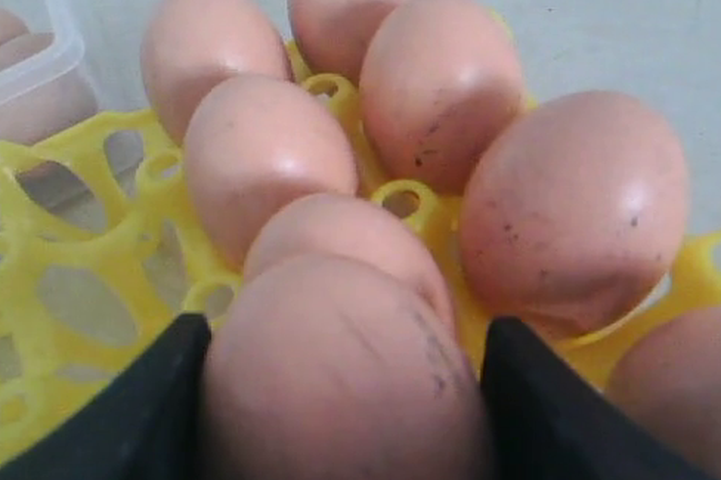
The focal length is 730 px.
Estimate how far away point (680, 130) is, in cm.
21.9
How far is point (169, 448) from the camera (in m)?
0.093
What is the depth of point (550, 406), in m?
0.088
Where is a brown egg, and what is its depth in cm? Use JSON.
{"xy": [347, 433], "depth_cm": 8.9}
